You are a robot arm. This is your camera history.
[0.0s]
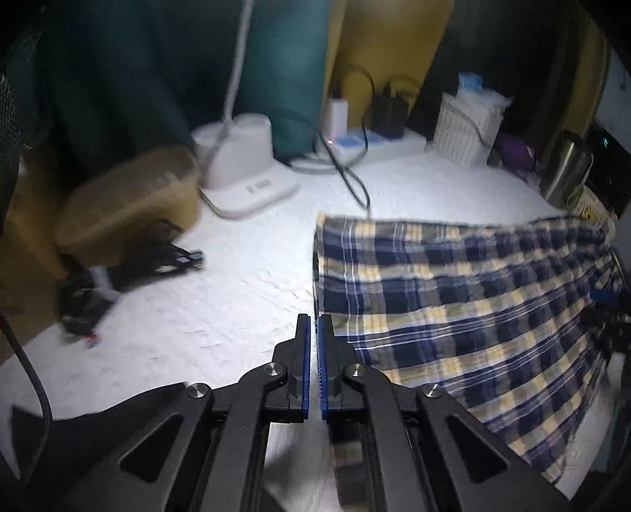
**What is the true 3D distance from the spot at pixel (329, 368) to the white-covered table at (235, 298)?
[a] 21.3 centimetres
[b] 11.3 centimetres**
b

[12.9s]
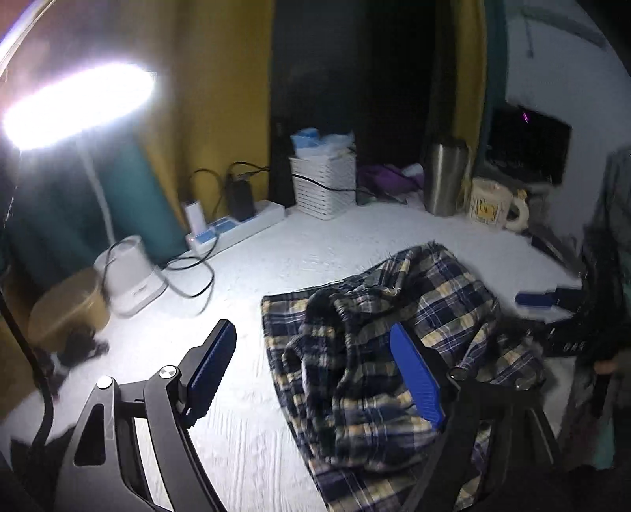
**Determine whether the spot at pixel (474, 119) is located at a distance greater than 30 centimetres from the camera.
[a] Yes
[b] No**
a

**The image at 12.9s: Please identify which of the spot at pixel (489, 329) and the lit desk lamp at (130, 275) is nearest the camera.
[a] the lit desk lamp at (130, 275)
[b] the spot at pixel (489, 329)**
b

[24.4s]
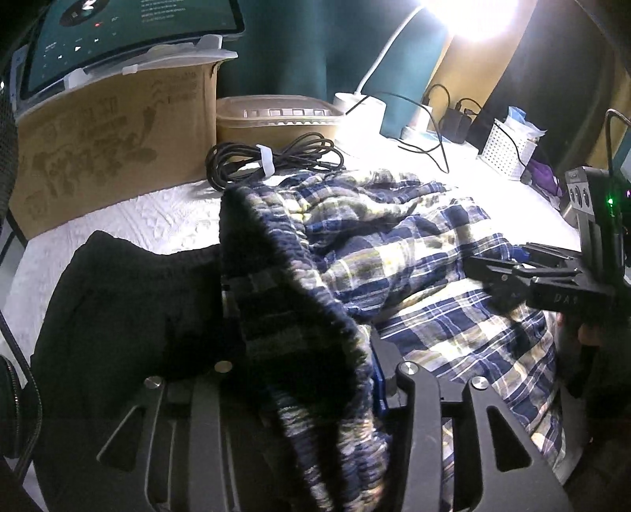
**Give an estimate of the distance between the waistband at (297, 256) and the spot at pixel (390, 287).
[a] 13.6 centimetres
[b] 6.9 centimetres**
b

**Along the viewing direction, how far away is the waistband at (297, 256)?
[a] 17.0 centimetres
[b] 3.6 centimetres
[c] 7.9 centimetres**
c

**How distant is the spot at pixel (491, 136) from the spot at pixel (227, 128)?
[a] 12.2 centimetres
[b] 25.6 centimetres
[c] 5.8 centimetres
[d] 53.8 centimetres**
d

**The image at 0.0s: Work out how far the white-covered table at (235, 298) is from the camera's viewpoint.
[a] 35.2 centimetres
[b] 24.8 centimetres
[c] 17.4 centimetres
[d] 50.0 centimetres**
c

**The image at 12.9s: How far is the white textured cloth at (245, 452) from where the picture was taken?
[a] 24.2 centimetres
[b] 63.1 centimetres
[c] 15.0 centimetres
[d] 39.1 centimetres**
c

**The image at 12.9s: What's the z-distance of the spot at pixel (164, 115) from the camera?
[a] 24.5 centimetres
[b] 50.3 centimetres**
a

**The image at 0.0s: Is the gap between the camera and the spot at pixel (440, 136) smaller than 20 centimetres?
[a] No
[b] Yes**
a

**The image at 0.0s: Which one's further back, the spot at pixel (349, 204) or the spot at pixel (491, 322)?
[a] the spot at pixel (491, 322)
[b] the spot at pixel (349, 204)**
b

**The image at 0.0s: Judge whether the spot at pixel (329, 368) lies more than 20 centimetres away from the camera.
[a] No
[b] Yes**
a

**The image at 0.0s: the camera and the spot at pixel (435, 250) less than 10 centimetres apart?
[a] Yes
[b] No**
b

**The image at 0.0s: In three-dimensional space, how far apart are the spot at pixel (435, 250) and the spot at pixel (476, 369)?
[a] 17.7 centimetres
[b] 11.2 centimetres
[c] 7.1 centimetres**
b

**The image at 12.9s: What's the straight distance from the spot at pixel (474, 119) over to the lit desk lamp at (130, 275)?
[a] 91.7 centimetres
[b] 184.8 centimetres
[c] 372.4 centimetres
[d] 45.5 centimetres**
a

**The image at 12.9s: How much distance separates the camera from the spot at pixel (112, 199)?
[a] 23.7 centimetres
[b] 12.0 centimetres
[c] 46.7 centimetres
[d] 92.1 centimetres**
a

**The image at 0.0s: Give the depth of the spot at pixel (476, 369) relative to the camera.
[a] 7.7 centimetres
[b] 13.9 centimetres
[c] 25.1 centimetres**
b

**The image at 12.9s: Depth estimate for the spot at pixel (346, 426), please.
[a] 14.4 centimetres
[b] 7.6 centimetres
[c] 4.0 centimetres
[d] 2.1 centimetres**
a

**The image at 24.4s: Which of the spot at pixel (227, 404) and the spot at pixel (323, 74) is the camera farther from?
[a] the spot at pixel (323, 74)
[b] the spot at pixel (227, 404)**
a

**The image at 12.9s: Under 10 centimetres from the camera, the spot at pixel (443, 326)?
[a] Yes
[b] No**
b

